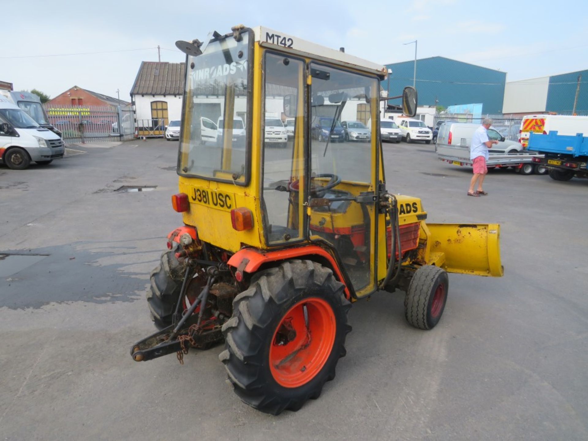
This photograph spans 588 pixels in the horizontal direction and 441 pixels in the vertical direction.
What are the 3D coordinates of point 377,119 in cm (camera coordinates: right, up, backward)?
(67, 82, -351)

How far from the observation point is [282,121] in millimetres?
2875

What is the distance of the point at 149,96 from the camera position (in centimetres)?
3388

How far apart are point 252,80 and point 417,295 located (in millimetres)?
2397

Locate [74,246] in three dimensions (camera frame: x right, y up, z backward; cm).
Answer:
(-328, -38, -650)

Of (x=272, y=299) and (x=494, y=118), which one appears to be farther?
(x=494, y=118)

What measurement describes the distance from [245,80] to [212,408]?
7.15 ft

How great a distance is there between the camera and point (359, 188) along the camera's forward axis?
359 centimetres

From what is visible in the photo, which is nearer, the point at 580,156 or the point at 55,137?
the point at 580,156

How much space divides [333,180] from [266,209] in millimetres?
787

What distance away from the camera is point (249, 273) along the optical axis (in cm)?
292

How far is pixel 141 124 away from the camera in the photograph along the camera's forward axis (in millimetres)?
33312

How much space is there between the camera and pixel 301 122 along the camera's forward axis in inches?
116

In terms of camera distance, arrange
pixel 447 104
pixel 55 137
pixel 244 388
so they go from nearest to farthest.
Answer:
pixel 244 388, pixel 55 137, pixel 447 104

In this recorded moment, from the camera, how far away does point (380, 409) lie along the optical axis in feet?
9.75

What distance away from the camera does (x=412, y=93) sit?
11.0ft

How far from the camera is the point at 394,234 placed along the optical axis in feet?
12.5

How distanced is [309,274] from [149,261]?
3718 mm

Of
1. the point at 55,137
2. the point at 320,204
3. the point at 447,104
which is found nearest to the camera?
the point at 320,204

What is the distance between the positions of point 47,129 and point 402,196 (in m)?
15.9

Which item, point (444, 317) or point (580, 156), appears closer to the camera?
point (444, 317)

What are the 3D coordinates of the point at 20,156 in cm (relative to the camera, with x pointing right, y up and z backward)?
(-908, 211, -1442)

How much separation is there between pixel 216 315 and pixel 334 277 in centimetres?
97
